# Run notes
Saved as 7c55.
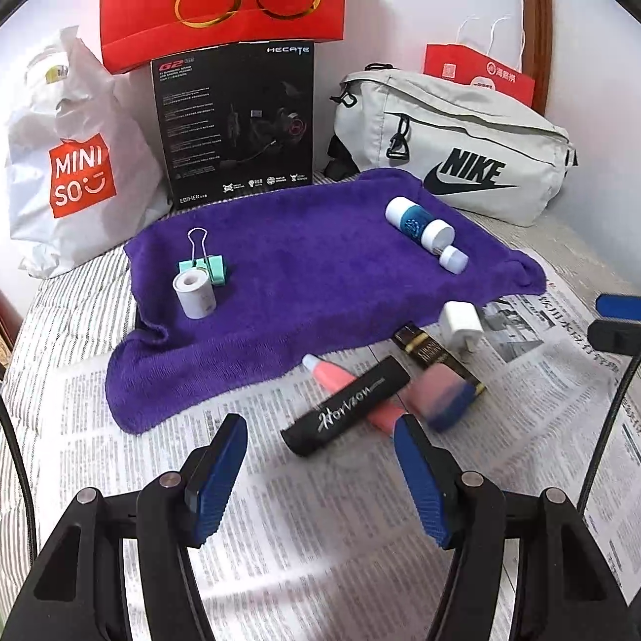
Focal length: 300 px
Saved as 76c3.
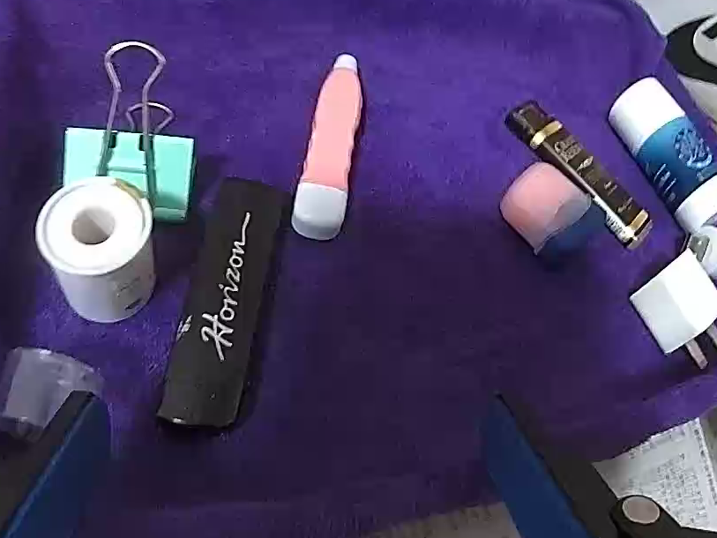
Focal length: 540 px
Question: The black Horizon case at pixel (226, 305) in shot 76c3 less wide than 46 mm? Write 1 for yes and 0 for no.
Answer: 1

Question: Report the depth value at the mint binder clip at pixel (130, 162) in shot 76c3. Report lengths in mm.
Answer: 159 mm

